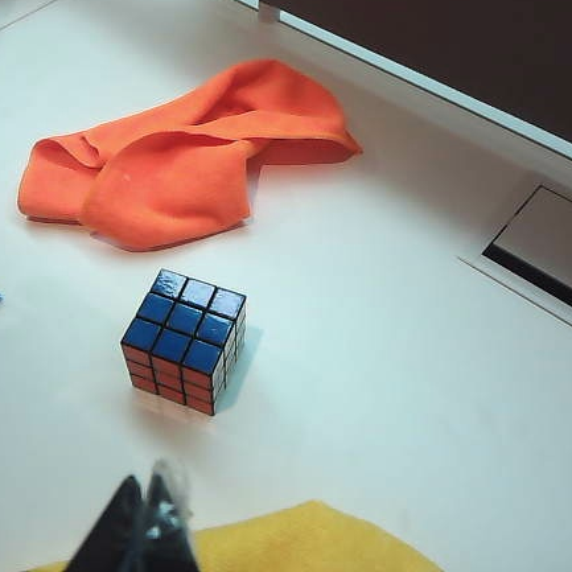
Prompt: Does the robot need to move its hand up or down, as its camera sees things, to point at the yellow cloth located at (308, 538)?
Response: down

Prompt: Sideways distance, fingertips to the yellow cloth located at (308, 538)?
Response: right: 5.8 centimetres

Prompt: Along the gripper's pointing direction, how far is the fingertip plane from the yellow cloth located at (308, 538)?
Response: around 11.9 centimetres

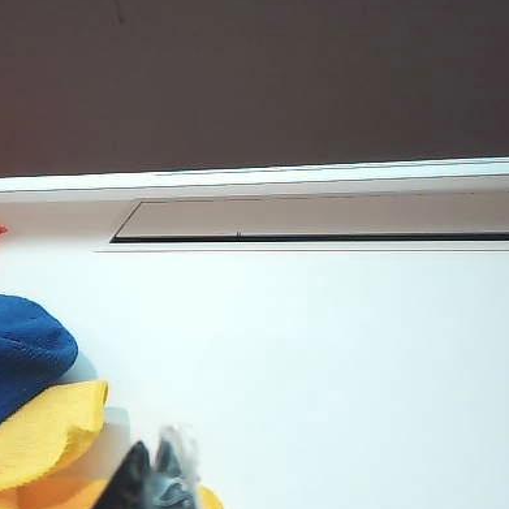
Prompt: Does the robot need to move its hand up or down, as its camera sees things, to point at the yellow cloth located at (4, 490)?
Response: down

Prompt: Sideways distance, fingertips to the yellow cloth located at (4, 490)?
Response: left: 8.4 centimetres

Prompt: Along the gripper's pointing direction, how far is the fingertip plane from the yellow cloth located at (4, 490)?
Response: around 9.9 centimetres

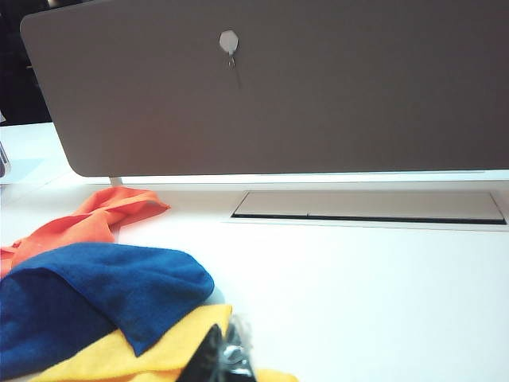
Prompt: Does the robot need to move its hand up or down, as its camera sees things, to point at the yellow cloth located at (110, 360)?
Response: down

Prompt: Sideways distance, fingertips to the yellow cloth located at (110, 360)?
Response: left: 11.2 centimetres

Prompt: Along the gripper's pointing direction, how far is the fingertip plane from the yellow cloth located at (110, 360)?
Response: around 11.2 centimetres

